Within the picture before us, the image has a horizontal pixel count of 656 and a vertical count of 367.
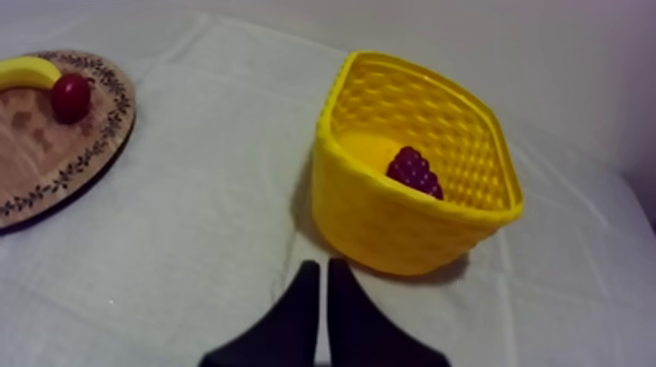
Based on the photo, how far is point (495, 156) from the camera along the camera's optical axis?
1.174 ft

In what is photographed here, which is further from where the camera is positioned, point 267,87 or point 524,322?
point 267,87

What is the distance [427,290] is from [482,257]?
92 mm

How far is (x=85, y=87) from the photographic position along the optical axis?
32.4cm

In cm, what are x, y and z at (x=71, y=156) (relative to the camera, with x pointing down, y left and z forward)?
(-2.7, 25.4, 29.5)

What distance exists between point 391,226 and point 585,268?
0.340 metres

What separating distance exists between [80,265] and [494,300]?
37.5 cm

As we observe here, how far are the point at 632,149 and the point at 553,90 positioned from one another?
29.0 centimetres

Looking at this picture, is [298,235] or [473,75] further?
[473,75]

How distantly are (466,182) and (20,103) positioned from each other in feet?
1.714

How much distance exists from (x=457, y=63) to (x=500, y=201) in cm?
38.5

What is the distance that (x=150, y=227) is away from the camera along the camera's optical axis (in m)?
0.288

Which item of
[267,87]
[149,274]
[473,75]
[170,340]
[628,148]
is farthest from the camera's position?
[628,148]

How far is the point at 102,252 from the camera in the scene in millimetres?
256

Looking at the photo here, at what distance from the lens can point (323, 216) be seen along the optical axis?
0.306 m

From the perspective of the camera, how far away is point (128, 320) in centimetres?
22.8

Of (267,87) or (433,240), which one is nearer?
(433,240)

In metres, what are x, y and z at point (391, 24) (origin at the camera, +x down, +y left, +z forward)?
(-0.268, -0.089, 0.591)

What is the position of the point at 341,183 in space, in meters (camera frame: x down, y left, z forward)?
(-0.001, -0.002, 0.263)

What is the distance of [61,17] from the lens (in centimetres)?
46.8

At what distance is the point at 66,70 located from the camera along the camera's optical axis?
0.371m

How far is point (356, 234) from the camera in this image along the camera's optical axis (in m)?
0.293

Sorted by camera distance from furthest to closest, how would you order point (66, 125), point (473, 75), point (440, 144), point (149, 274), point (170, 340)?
point (473, 75), point (440, 144), point (66, 125), point (149, 274), point (170, 340)
